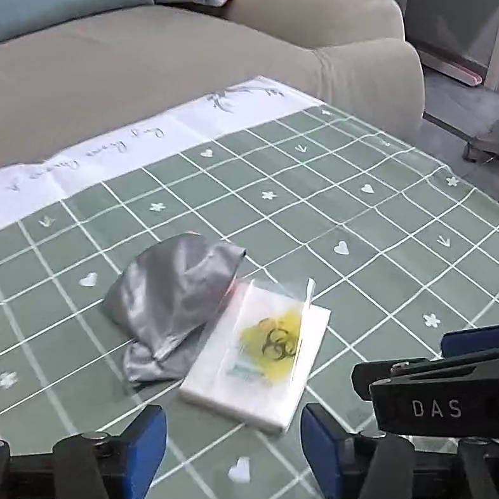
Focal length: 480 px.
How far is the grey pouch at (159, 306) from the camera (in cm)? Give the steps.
Physical size ≈ 10.2 cm
Endpoints: (125, 376), (195, 234)
Size in the image = √((195 - 125)² + (376 - 234)²) = 158 px
Distance from the camera = focal length · physical size / size in the image = 480 · 10.2 / 158 = 31.0 cm
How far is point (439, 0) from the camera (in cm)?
161.8
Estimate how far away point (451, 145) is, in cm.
131.1
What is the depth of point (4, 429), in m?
0.27
